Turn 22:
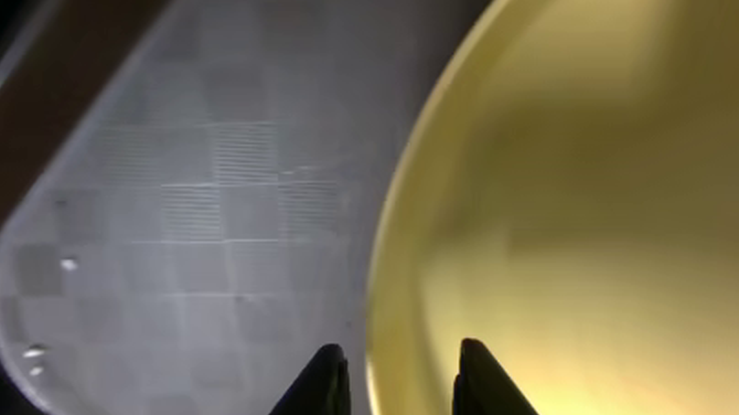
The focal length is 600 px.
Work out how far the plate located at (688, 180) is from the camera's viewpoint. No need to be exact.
Roughly 11 centimeters from the viewpoint.
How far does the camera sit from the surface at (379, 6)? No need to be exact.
Close to 11 centimeters.
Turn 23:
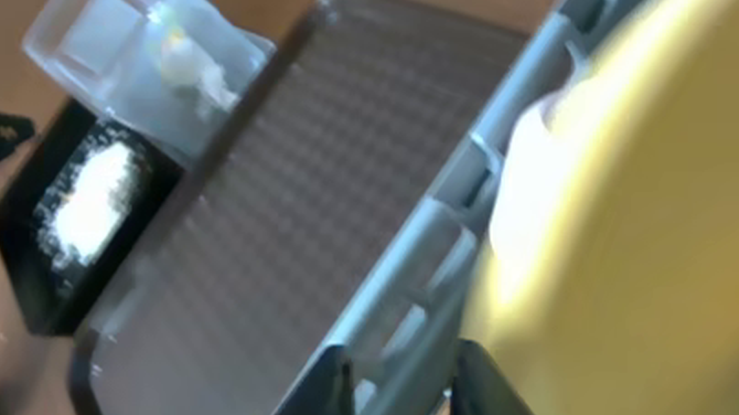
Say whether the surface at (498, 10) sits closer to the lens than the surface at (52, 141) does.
Yes
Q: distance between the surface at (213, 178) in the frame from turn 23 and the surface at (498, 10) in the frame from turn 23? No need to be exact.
Around 28 centimeters, point to point.
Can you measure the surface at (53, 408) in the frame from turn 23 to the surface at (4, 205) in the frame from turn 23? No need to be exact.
Around 28 centimeters.
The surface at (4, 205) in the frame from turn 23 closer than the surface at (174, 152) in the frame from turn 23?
No
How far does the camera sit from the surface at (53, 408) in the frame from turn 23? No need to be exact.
53 centimeters from the camera.
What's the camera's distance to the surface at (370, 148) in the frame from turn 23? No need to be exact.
42 centimeters.
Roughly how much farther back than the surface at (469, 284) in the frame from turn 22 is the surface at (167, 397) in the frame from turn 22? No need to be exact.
2 centimeters farther.
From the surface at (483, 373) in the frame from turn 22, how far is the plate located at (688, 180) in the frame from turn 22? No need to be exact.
Straight line: 6 centimeters.
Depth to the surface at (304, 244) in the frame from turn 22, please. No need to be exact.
Somewhere near 13 centimeters.
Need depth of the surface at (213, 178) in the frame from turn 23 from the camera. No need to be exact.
The depth is 52 centimeters.
